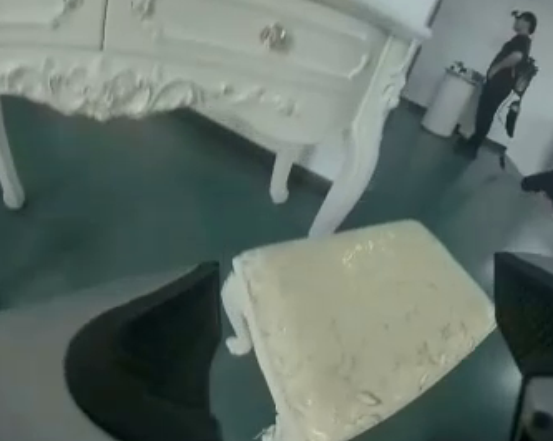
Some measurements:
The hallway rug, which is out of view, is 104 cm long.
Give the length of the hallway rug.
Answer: The hallway rug is 104 cm long.
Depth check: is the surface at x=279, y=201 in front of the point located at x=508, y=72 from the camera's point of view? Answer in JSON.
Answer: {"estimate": true}
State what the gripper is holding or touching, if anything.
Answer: The gripper doesn't clearly hold anything, though its open fingers are on either side of the cream padded stool.
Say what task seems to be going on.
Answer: Possibly moving a padded stool by a dressing table
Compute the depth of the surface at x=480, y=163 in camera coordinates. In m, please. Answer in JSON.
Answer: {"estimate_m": 1.98}
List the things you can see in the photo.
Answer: There is an ornate white dresser or table with drawers, a cream padded stool, a white bin-like container, a person in dark clothes, a dark green floor and dark gripper fingers.
